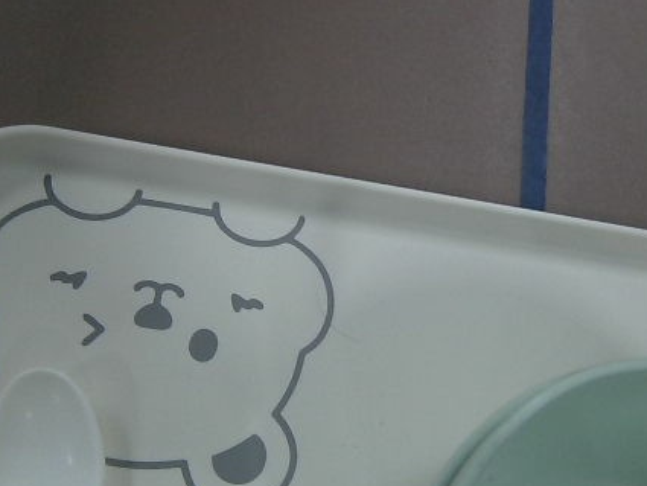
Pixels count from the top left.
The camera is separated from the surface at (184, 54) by 25.7 centimetres.
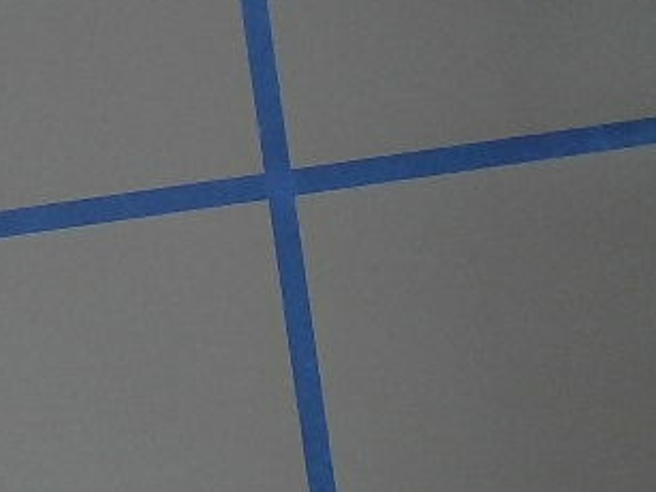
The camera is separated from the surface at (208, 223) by 37.1 centimetres.
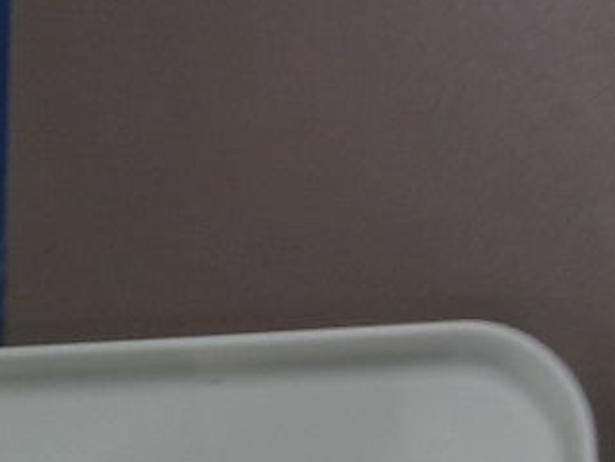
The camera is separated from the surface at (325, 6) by 29.3 centimetres.
